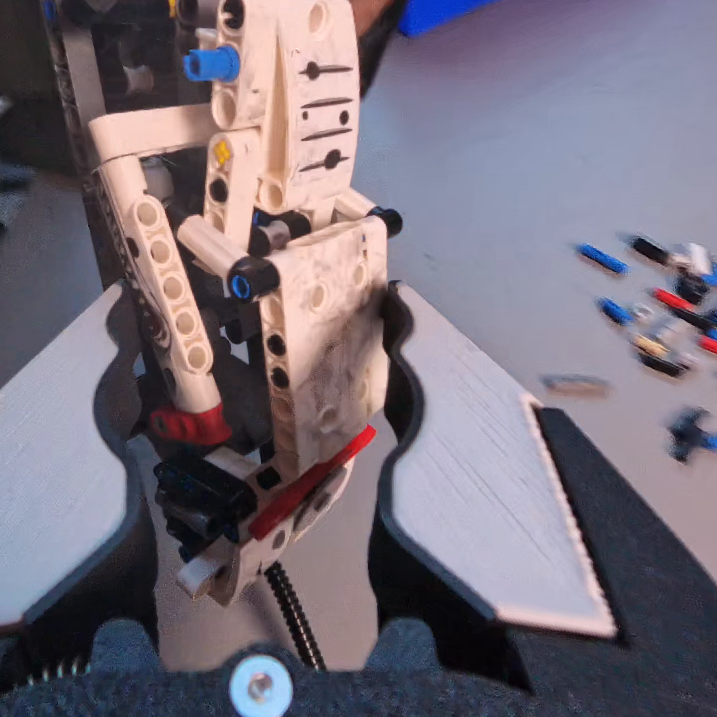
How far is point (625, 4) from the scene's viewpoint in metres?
0.419

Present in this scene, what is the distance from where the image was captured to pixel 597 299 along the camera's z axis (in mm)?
291

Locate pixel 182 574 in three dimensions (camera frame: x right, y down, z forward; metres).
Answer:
(-0.045, 0.054, 0.133)

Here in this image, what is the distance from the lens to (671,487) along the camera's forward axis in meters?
0.245

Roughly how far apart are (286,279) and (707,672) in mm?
86

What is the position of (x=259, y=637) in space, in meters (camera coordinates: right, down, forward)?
(-0.041, 0.108, 0.212)

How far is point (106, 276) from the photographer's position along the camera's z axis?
0.135 m

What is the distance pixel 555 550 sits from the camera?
75 millimetres

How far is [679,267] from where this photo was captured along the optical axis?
0.983ft

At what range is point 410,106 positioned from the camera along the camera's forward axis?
0.370 m

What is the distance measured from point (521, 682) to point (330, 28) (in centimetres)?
12.0

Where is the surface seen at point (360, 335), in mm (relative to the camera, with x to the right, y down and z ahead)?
(-1, -6, 139)

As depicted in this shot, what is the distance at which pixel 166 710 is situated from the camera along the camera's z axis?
0.161 ft

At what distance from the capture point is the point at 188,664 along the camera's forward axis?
0.206 m

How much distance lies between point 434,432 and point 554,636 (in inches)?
1.28
